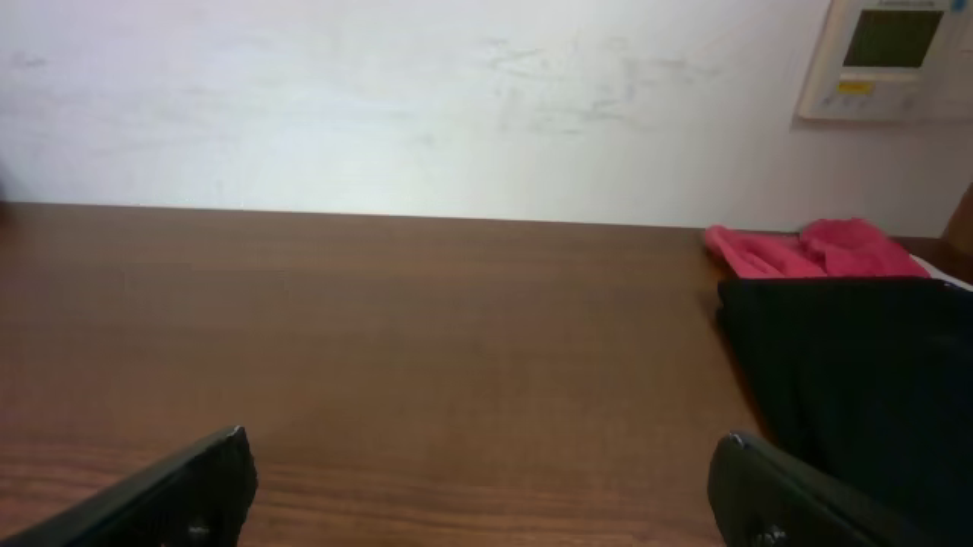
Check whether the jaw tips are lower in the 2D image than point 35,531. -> No.
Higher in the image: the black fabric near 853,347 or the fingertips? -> The black fabric near 853,347 is higher in the image.
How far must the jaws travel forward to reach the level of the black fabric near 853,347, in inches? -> That'd be 9.6 in.
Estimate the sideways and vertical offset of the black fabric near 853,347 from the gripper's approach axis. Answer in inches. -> It's 11.1 in right and 5.3 in down.
